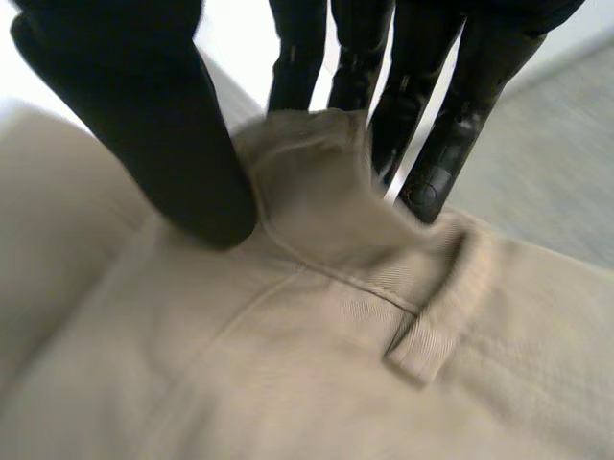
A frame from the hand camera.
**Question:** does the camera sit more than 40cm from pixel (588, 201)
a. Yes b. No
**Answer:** a

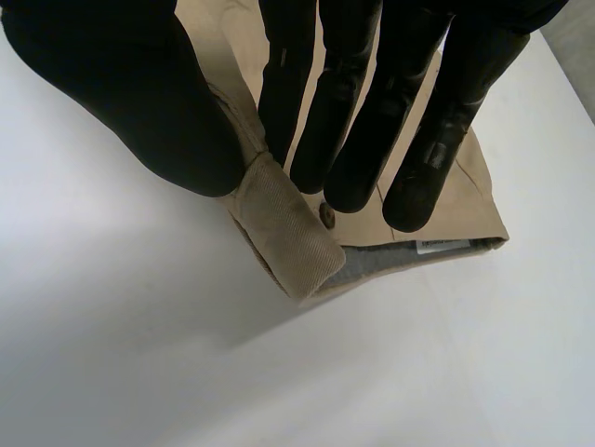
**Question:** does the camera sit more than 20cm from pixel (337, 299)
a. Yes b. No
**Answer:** a

